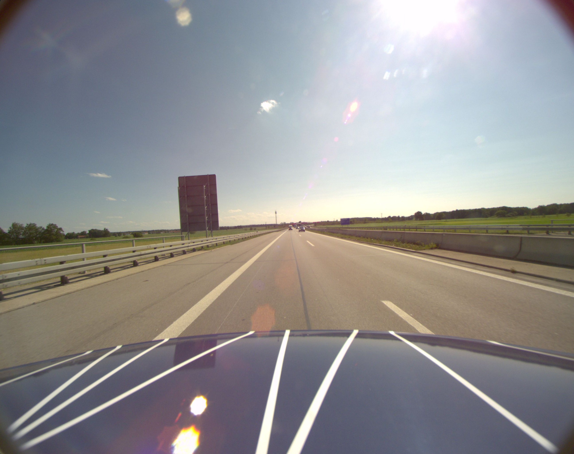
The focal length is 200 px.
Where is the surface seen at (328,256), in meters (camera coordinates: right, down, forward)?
(2.20, 1.47, 10.83)

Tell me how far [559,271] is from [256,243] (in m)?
19.3

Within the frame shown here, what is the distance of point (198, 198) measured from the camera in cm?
2045

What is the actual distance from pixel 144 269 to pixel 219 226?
478 inches

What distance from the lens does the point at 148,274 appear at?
307 inches

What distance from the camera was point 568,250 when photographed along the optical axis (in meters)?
5.73

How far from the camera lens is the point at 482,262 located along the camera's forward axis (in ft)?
24.4

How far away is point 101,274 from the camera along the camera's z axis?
7.07 meters

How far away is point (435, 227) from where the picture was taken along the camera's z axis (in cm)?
2909

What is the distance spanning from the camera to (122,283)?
6.52 meters

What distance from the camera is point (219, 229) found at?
2049 cm

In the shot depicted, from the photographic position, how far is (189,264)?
977 centimetres

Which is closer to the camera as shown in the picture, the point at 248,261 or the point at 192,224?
the point at 248,261

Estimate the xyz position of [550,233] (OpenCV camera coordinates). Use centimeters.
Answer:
(2226, 39, 1710)

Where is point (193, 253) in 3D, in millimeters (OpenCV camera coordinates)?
(-6380, 1644, 13534)

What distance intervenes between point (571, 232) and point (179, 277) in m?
26.2

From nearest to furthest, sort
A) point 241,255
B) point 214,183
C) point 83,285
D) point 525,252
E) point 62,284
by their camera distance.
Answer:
point 62,284 < point 83,285 < point 525,252 < point 241,255 < point 214,183

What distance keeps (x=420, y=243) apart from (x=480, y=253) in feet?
12.7

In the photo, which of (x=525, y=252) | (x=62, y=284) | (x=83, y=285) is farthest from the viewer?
(x=525, y=252)

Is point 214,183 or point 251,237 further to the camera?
point 251,237

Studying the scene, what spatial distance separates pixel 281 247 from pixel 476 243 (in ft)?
37.9

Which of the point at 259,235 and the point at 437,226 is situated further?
the point at 259,235

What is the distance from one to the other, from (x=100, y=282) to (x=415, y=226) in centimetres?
3890
